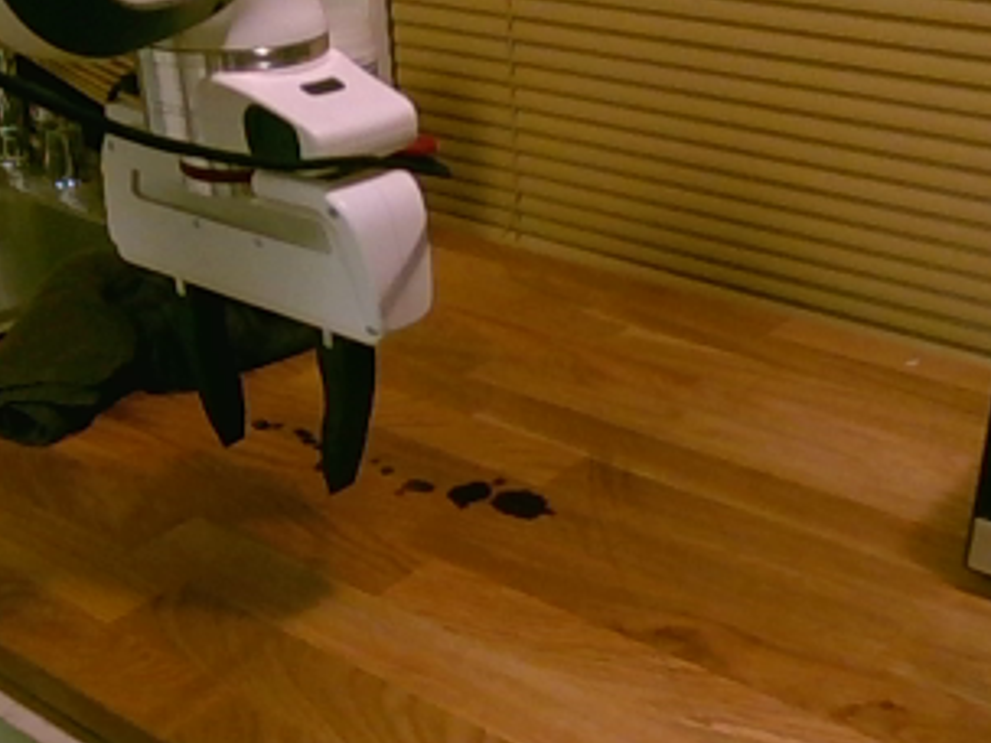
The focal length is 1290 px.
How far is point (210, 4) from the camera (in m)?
0.507
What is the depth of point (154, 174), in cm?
63.4
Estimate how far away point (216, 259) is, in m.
0.627
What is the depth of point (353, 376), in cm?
62.6
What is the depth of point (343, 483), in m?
0.659
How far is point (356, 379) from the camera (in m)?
0.629
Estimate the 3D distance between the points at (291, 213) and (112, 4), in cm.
13.2
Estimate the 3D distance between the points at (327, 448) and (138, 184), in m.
0.163
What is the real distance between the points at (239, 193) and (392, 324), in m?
0.101
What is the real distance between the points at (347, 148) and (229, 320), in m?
0.171
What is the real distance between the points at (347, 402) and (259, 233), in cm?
9.0
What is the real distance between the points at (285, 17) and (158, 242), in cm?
15.2
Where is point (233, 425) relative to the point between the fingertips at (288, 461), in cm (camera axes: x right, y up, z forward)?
-3.3, 2.0, 1.3
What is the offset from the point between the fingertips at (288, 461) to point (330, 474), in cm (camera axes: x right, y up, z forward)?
3.0, -0.8, -3.7
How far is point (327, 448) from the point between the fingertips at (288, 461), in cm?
5.3
